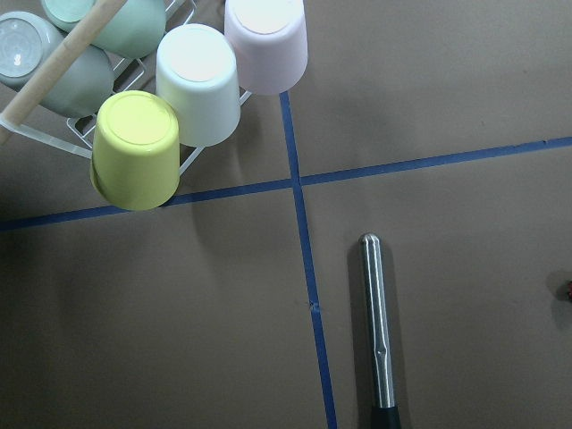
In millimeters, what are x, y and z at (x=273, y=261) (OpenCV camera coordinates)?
(-13, 47, 441)

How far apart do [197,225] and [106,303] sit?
0.128 meters

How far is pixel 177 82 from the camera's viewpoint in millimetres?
296

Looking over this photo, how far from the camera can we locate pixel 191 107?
0.313 m

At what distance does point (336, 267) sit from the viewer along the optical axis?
43.8 cm

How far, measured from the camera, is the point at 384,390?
41.1 centimetres

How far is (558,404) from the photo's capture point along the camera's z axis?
0.423 meters

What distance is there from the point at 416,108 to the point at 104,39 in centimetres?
31.0

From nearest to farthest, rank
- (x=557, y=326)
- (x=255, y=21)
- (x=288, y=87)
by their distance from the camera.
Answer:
(x=255, y=21) → (x=288, y=87) → (x=557, y=326)

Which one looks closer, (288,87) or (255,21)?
(255,21)

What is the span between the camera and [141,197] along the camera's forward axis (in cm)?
34.0

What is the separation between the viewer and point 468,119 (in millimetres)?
441

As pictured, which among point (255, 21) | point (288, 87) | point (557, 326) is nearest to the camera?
point (255, 21)

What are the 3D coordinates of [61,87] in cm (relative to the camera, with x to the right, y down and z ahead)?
(-18.5, -10.7, 34.1)

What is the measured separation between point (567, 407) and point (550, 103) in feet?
1.037

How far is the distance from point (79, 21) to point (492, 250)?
0.429 meters

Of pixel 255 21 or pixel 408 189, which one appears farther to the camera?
pixel 408 189

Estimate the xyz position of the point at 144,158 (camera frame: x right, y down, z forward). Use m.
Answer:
(-0.103, -0.042, 0.300)

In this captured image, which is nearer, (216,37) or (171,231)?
(216,37)

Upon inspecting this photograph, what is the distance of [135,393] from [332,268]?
247 mm

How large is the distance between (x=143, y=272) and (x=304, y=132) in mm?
229

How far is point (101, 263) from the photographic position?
0.448 meters

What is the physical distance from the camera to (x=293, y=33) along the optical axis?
30.4 cm
